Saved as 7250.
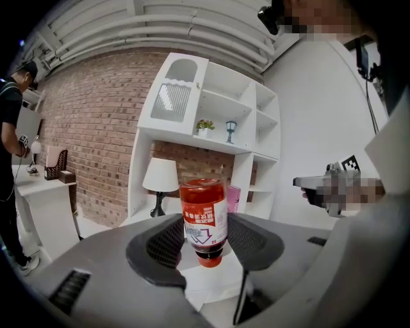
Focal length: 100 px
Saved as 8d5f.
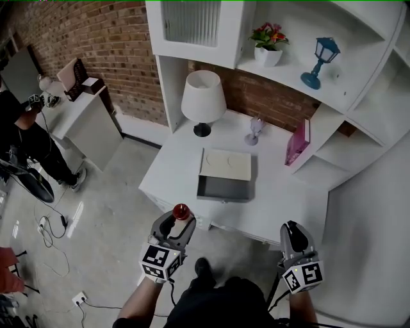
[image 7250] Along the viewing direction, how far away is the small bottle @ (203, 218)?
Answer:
0.084m
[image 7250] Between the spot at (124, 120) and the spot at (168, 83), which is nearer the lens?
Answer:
the spot at (168, 83)
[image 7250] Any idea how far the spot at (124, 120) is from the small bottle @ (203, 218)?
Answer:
1.044m
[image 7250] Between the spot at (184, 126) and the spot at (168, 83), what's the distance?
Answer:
0.320m
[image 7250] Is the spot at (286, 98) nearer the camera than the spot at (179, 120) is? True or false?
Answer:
false
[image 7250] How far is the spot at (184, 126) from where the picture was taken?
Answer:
0.487m
